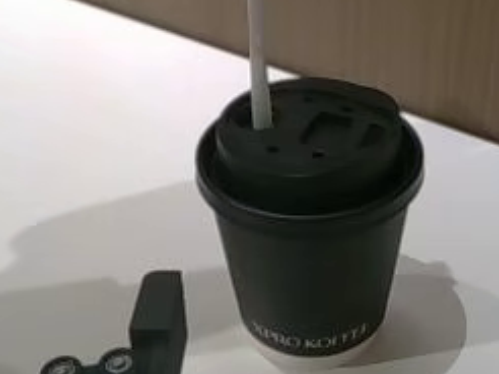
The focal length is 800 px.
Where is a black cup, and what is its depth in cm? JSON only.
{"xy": [311, 194], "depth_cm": 28.3}
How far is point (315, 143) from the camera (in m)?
0.300
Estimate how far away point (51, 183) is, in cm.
45.9
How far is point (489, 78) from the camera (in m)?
0.472
